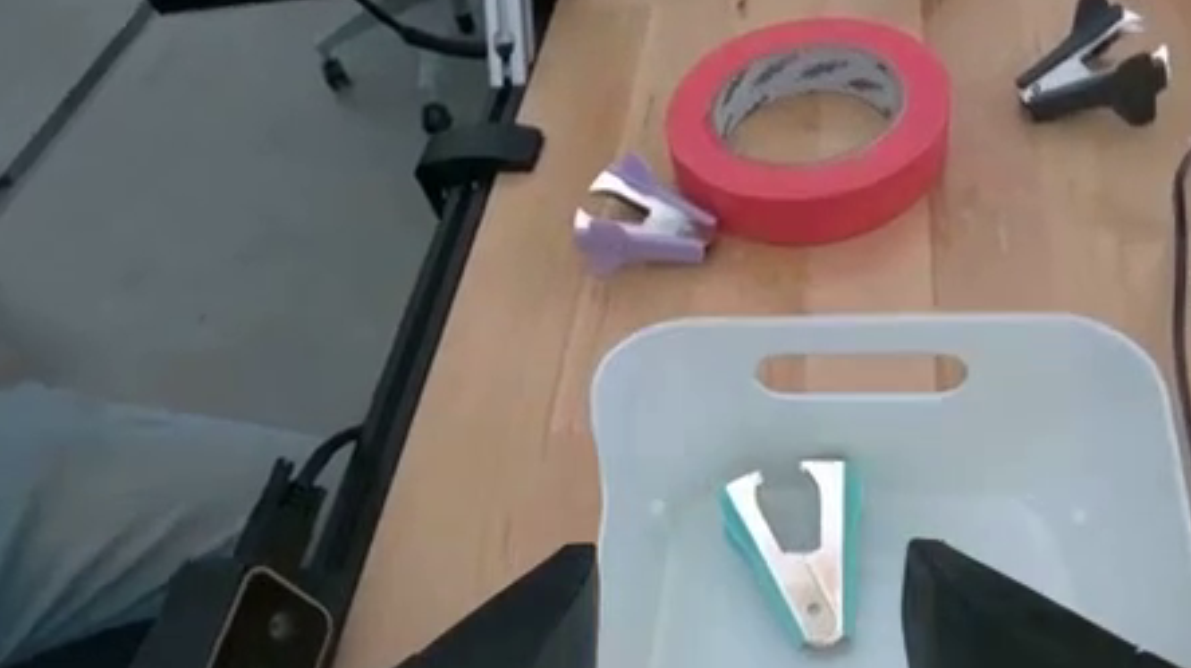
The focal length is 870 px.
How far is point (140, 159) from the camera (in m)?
1.852
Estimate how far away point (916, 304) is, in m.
0.325
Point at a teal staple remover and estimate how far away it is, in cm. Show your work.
Location: (806, 580)
Edge pixels: (741, 553), (854, 553)
Size in pixels = 854 - 741 = 113 px
True size ≈ 3.3 cm
Distance = focal length × true size / size in pixels = 870 × 3.3 / 113 = 25.4 cm
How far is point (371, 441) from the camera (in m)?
0.334
